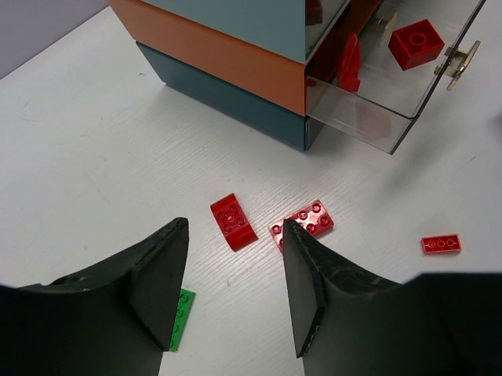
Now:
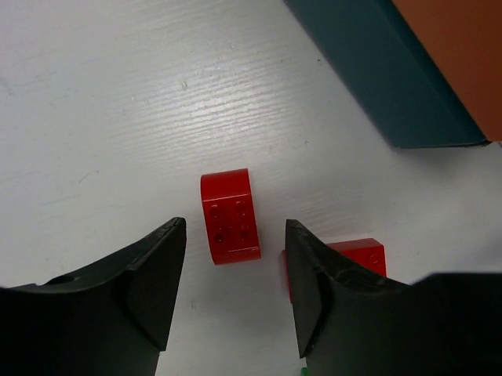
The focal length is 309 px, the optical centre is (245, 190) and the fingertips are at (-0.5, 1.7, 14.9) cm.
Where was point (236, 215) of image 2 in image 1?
[233, 214]
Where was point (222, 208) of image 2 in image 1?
[224, 211]
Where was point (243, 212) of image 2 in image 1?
[237, 212]
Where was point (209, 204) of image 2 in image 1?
[217, 212]
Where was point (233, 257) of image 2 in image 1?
[240, 240]
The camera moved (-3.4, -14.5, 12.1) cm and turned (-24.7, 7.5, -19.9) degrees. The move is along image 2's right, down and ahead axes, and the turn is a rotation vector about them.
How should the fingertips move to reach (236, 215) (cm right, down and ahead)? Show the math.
Same point in image 1: (233, 214)
Lens distortion: small
Corrected for the turn = (233, 214) rotated by (24.7, -7.5, 19.9) degrees = (207, 64)
Shift in y = 64 - 215 = -151 px
Pixels from centre = 64 - 190 = -126 px
Depth = (focal length · move down - pixels from centre · move ahead) / shift = (309 · (-14.5) - (-126) · 12.1) / (-151) = (-4480.5 - (-1524.6)) / (-151) = -2955.9 / (-151) = 19.6 cm
Right of the camera = (x - centre x) · depth / focal length = (236 - 245) · 19.6 / 309 = -0.6 cm
Down from the camera = (y - centre y) · depth / focal length = (215 - 190) · 19.6 / 309 = 1.6 cm
From the fingertips = (right, down, depth) - fingertips = (-0.6, 1.6, 19.6) - (-0.5, 1.7, 14.9) = (-0.1, -0.1, 4.7) cm
Between the fingers? no
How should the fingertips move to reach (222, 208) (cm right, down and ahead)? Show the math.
Same point in image 1: (224, 211)
Lens distortion: small
Corrected for the turn = (224, 211) rotated by (24.7, -7.5, 19.9) degrees = (198, 57)
Shift in y = 57 - 208 = -151 px
Pixels from centre = 57 - 190 = -133 px
Depth = (focal length · move down - pixels from centre · move ahead) / shift = (309 · (-14.5) - (-133) · 12.1) / (-151) = (-4480.5 - (-1609.3)) / (-151) = -2871.2 / (-151) = 19.0 cm
Right of the camera = (x - centre x) · depth / focal length = (222 - 245) · 19.0 / 309 = -1.4 cm
Down from the camera = (y - centre y) · depth / focal length = (208 - 190) · 19.0 / 309 = 1.1 cm
From the fingertips = (right, down, depth) - fingertips = (-1.4, 1.1, 19.0) - (-0.5, 1.7, 14.9) = (-0.9, -0.6, 4.1) cm
Between the fingers? no
